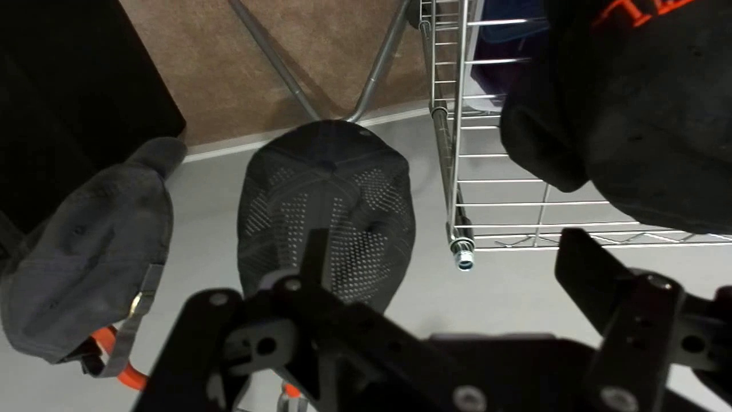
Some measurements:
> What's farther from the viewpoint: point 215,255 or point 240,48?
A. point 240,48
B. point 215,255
A
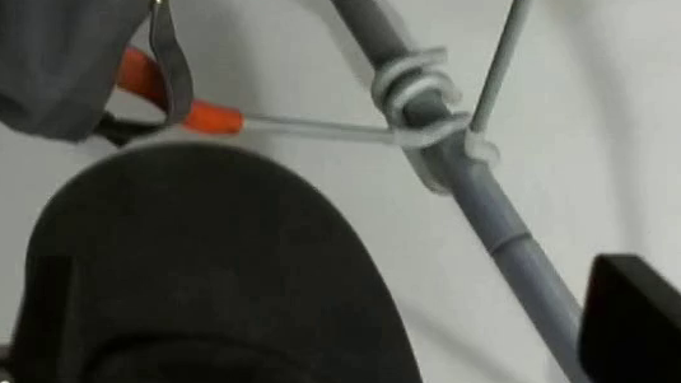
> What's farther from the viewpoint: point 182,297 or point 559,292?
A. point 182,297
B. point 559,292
B
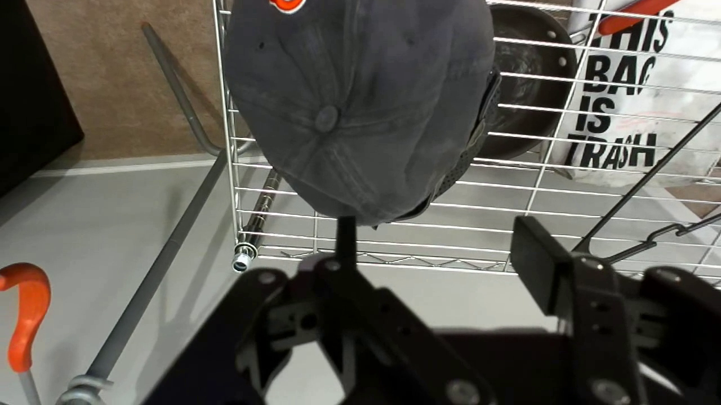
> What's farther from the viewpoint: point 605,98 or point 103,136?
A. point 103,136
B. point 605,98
A
